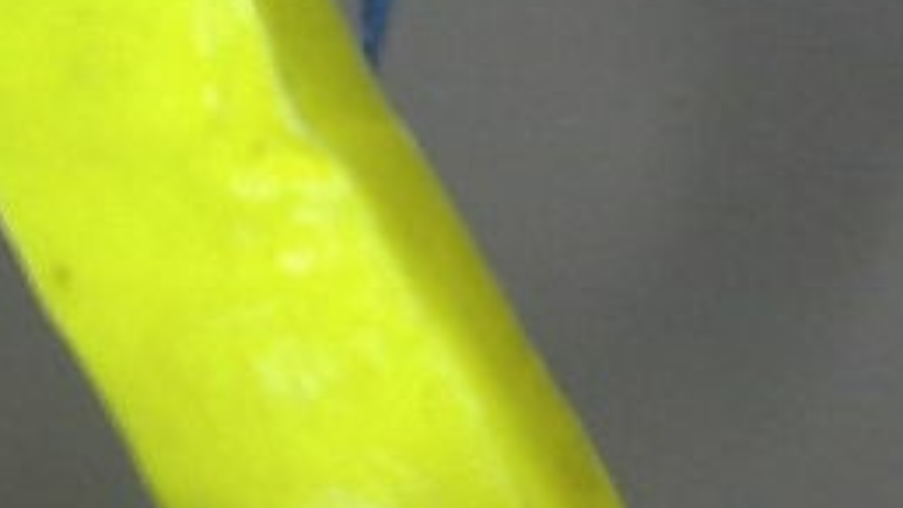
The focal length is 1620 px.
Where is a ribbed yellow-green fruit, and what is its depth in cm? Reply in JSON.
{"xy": [379, 488], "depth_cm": 13.0}
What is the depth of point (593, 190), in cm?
35.3
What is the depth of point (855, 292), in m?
0.32
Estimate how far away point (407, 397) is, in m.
0.13
